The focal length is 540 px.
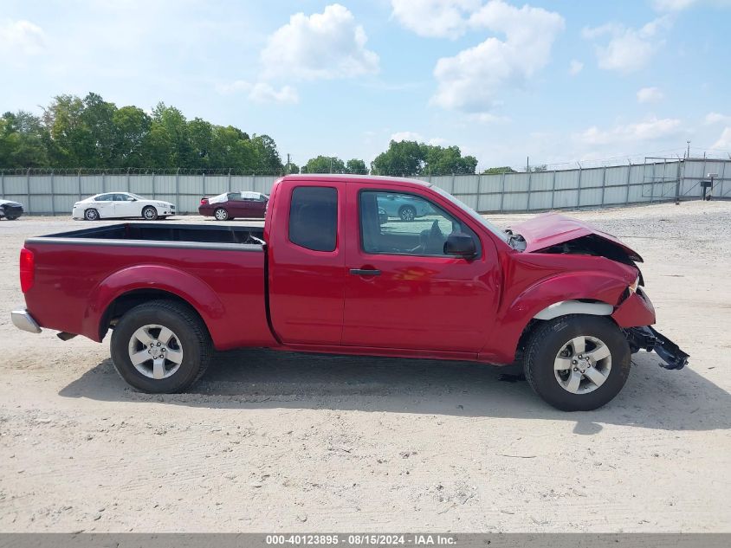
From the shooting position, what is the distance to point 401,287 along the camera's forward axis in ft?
14.6

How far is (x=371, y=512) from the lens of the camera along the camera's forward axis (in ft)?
10.2

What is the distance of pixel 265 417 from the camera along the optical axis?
4288 mm

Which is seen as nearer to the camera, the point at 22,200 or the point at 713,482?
the point at 713,482

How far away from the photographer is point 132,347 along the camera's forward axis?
468cm

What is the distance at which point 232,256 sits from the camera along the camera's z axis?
181 inches

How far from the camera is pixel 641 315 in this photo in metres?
4.41

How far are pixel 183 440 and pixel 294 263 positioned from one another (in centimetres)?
161

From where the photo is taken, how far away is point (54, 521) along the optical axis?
3.00 m

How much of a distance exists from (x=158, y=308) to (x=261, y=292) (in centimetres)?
90

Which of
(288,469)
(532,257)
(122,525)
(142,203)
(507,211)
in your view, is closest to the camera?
(122,525)

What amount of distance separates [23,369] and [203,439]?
2.61 meters

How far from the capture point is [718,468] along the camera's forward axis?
3.62 meters

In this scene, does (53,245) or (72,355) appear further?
(72,355)

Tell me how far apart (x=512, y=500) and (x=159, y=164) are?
69510mm

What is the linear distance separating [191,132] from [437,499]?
240 feet

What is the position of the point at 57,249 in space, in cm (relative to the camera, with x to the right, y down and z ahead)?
(-269, -21, 472)

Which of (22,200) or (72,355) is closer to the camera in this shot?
(72,355)

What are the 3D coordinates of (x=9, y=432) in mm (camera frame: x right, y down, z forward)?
(-2634, 1174, 4002)

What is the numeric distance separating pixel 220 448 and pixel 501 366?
118 inches

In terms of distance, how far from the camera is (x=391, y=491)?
3.32 metres

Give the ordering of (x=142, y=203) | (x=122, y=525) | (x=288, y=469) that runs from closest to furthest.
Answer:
(x=122, y=525) → (x=288, y=469) → (x=142, y=203)

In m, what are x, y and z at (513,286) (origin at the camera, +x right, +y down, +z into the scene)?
(1.22, 0.10, 4.45)
